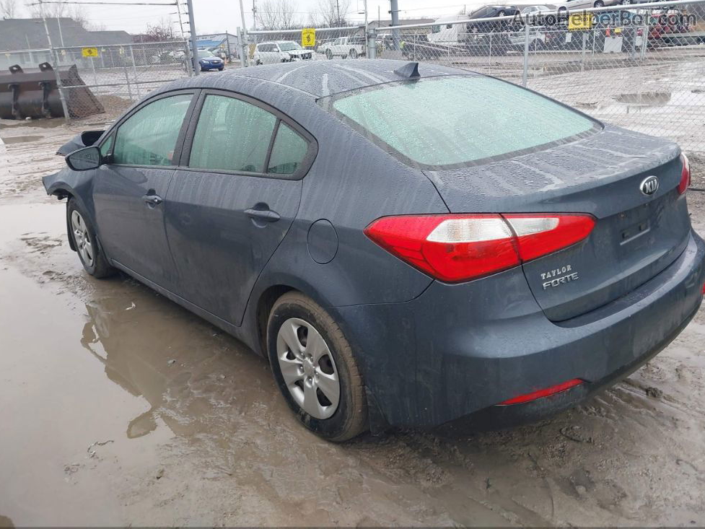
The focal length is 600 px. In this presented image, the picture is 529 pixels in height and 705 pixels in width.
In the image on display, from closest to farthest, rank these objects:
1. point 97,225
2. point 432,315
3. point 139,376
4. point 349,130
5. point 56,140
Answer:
point 432,315, point 349,130, point 139,376, point 97,225, point 56,140

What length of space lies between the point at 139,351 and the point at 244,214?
1506 mm

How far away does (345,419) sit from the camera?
103 inches

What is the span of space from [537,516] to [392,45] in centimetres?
1002

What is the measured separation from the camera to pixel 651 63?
12.1 metres

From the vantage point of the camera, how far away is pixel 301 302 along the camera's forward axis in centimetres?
261

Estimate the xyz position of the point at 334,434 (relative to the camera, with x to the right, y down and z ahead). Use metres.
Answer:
(-0.08, 0.76, 2.70)

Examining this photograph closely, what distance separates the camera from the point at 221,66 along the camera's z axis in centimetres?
3071

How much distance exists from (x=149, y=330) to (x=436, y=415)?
2.51m

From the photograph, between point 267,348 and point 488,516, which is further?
point 267,348

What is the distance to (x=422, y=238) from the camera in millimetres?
2135

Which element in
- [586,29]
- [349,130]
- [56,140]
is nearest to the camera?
[349,130]

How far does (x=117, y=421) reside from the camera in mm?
3104

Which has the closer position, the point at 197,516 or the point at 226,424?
the point at 197,516

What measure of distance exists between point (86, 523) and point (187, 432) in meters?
0.63

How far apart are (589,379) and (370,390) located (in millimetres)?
835

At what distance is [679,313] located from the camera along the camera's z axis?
254cm

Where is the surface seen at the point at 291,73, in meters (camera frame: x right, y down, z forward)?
(-0.32, -1.00, 3.12)

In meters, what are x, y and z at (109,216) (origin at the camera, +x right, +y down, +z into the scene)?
(-1.73, -0.34, 4.27)

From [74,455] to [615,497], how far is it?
2395 mm

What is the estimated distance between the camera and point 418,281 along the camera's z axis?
85.3 inches

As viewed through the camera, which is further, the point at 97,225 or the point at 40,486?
the point at 97,225

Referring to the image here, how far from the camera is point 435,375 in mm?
2217
